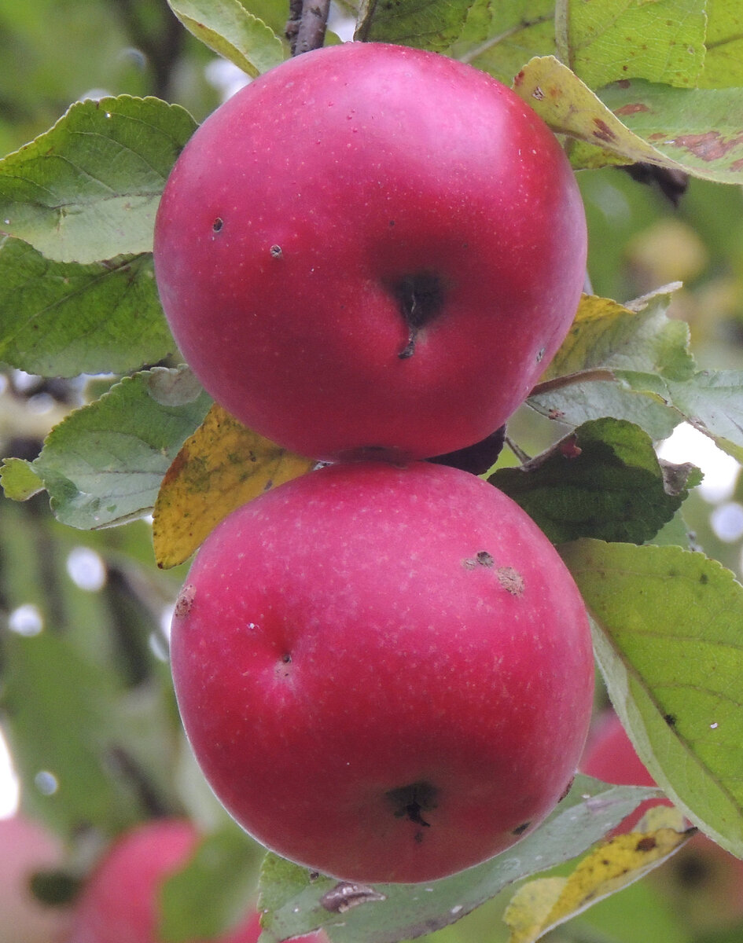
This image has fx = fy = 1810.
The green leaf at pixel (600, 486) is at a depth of 13.3 inches.
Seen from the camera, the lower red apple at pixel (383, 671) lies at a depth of 11.0 inches.
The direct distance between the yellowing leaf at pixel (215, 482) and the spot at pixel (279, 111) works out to 3.0 inches.
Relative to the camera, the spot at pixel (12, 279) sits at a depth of 13.7 inches.
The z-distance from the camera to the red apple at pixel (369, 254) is 11.3 inches.
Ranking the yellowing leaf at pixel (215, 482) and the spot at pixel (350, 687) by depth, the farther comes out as the yellowing leaf at pixel (215, 482).
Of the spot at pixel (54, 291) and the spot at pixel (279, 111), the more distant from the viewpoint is the spot at pixel (54, 291).
